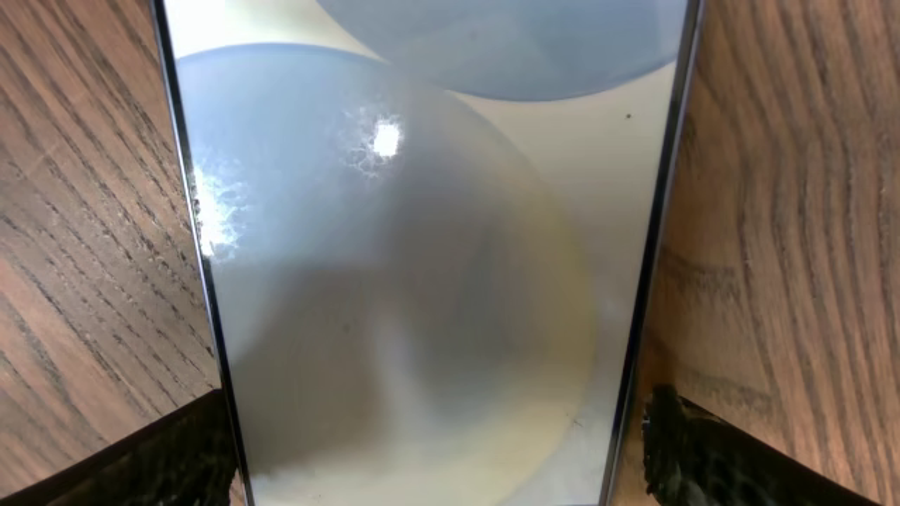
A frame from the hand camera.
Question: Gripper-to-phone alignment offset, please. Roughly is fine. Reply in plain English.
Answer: 3mm to the left and 58mm up, roughly.

